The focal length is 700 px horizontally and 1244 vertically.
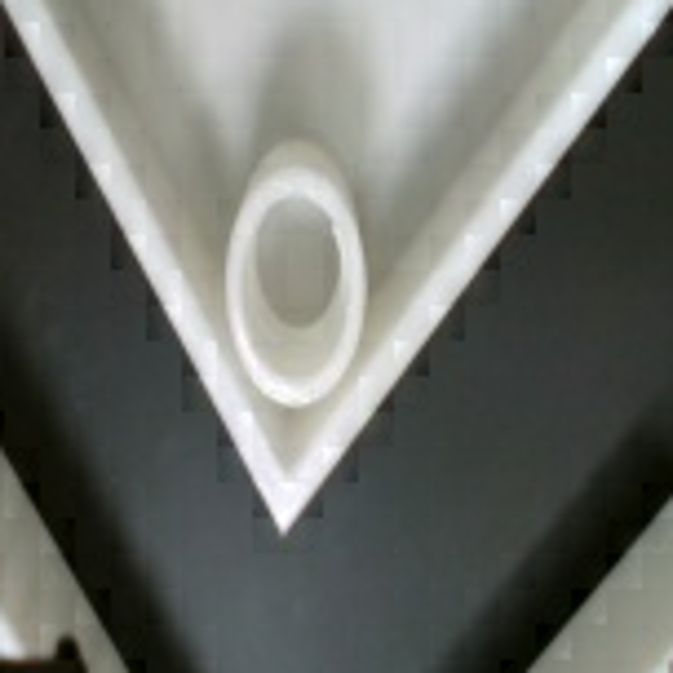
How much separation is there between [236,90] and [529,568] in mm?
117

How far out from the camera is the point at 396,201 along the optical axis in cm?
19.0

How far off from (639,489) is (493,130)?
0.077 metres

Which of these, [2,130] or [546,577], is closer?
[2,130]

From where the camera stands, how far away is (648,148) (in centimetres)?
19.2

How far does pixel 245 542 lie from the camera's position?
0.671 ft

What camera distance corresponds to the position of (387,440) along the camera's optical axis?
202 millimetres

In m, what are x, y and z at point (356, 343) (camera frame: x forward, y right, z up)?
(0.169, 0.005, -0.001)

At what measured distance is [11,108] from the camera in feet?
0.596

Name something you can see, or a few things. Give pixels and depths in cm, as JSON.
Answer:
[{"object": "round socket", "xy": [294, 276], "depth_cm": 19.1}, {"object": "tabletop", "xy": [586, 312], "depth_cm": 19.9}]

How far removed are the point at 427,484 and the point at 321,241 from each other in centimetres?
5.2

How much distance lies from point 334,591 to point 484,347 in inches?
2.37

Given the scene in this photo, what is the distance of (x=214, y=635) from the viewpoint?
0.209 m

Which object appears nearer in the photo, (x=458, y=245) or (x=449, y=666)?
(x=458, y=245)

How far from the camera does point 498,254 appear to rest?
194mm

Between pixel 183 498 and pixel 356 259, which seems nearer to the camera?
pixel 356 259

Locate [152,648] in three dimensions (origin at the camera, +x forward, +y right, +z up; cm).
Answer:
(20.9, -5.5, -5.2)

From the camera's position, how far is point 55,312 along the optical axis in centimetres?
19.1
